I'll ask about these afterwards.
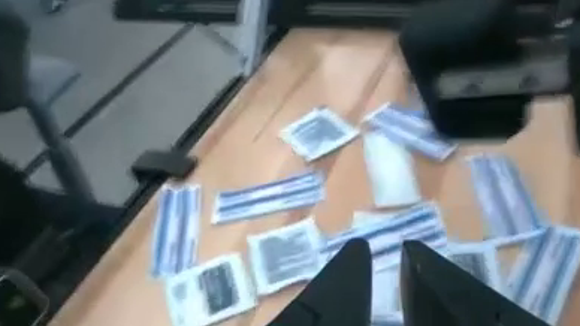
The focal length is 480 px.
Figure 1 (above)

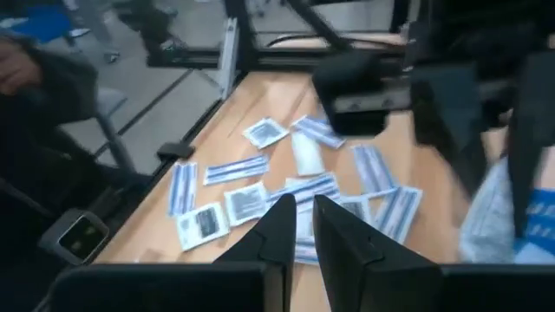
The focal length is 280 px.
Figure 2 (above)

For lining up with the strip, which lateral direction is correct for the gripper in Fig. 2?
right

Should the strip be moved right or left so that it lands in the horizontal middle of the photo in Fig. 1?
left

